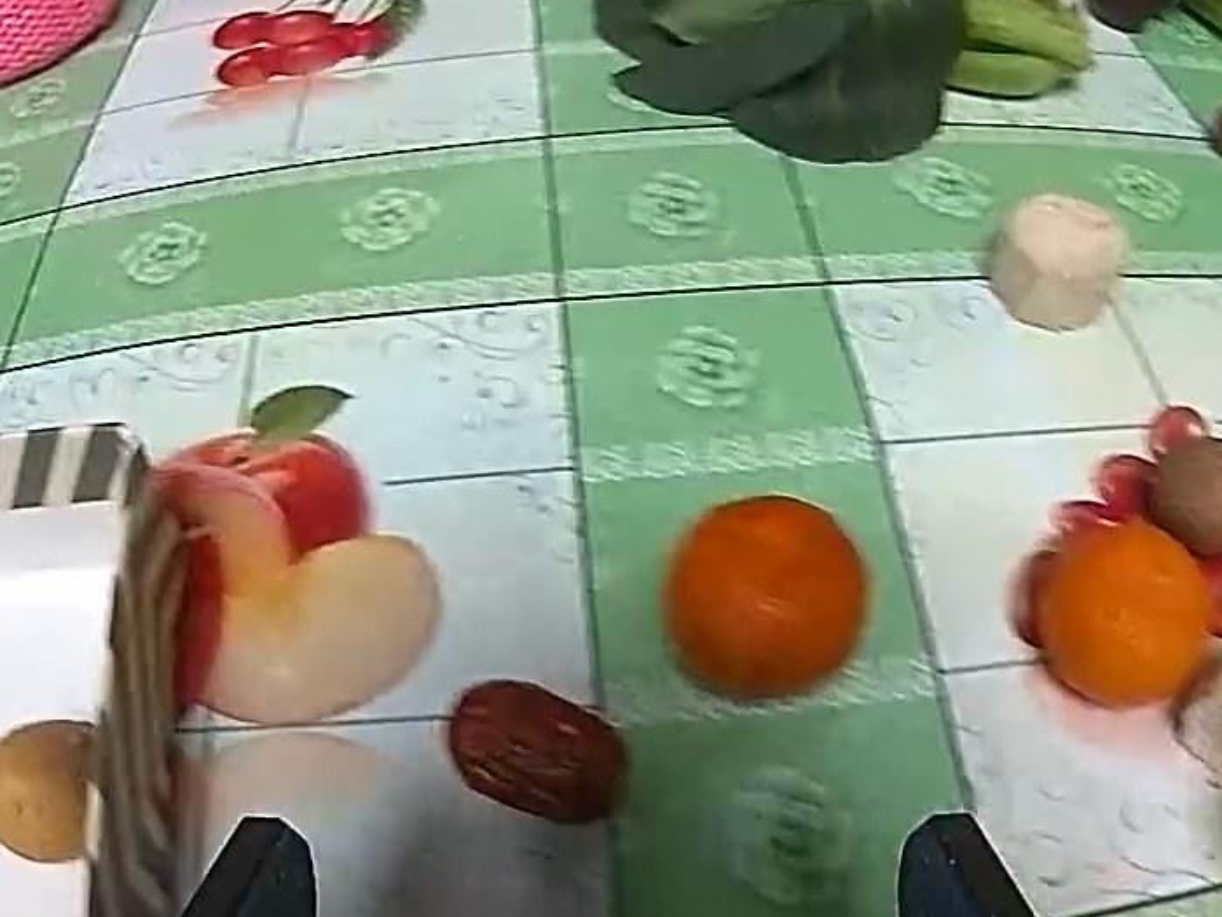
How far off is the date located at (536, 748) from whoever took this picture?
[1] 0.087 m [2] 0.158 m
[2] 0.158 m
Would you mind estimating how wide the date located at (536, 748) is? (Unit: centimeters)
1.9 cm.
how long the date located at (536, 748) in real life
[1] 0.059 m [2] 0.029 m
[2] 0.029 m
